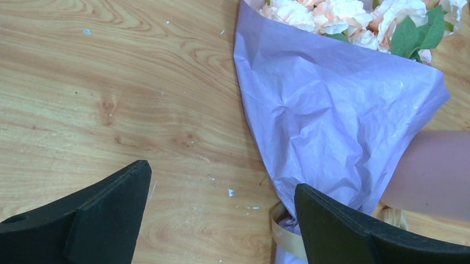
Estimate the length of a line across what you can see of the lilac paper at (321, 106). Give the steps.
True span ≈ 18.6 cm
Opposite edges: (284, 203), (347, 43)
Span in the image = √((347 − 284)² + (203 − 43)²) = 172 px
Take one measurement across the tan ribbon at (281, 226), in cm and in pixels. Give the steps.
True span ≈ 6.8 cm
Opposite edges: (271, 208), (298, 257)
Span in the image = √((298 − 271)² + (257 − 208)²) = 56 px
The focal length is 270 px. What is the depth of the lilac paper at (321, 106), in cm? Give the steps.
Distance from the camera = focal length × true span ÷ span in the image = 270 × 18.6 ÷ 172 = 29.2 cm
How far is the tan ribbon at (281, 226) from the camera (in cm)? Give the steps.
Distance from the camera = focal length × true span ÷ span in the image = 270 × 6.8 ÷ 56 = 32.8 cm
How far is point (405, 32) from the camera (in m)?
0.303
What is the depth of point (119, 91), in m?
0.283
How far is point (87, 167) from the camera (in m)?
0.276
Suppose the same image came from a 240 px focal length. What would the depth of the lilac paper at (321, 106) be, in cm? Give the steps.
Distance from the camera = focal length × true span ÷ span in the image = 240 × 18.6 ÷ 172 = 26.0 cm
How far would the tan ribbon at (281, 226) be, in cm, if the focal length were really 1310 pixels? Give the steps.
Distance from the camera = focal length × true span ÷ span in the image = 1310 × 6.8 ÷ 56 = 159.1 cm
